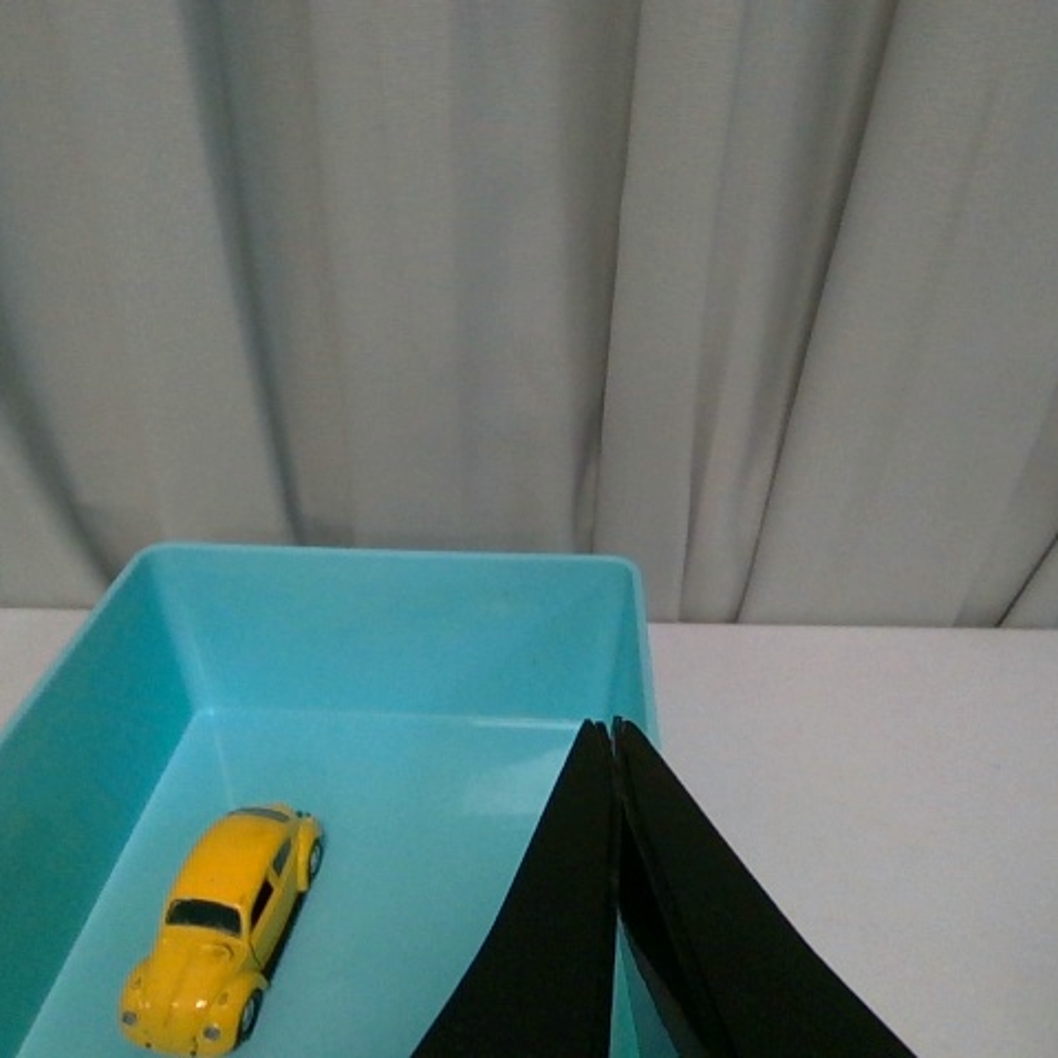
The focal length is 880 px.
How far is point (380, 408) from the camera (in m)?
0.453
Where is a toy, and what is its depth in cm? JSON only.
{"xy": [192, 997], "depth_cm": 30.8}
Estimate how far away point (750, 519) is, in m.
0.503
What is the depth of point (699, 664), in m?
0.516
